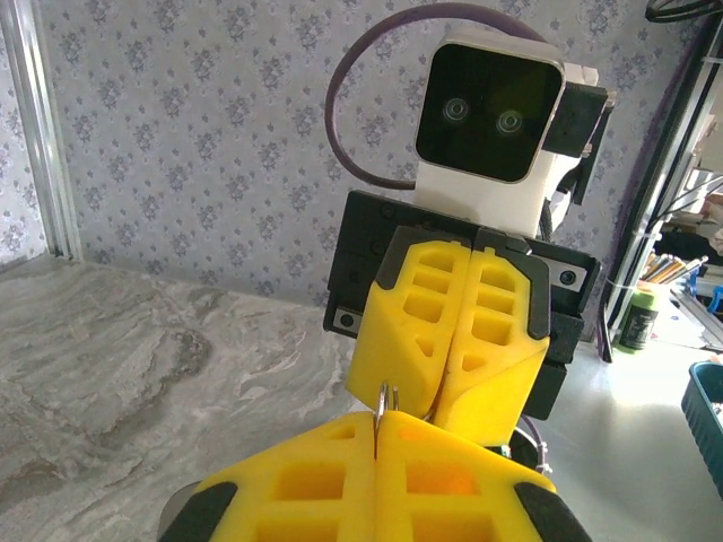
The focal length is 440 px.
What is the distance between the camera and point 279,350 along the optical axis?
639mm

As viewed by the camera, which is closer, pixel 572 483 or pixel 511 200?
pixel 511 200

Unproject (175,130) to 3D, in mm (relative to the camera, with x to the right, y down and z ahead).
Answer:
(-331, -245, 763)

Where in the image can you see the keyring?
(384, 398)

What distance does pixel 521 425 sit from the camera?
56.0 centimetres

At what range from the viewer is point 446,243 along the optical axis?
0.497 ft

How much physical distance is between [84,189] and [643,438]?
3.305ft

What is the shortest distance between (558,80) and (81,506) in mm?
491

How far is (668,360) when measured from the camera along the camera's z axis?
2.427 ft

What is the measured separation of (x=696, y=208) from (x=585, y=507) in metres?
0.454

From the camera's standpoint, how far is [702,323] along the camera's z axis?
34.58 inches

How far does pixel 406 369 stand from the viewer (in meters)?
0.109

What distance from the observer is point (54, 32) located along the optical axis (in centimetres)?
72.7

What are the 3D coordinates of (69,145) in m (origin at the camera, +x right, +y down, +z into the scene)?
(-0.547, -0.233, 0.806)

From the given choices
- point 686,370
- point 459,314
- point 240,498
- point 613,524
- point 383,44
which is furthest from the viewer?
point 686,370

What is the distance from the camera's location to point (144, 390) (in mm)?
536

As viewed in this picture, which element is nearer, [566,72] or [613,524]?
[566,72]
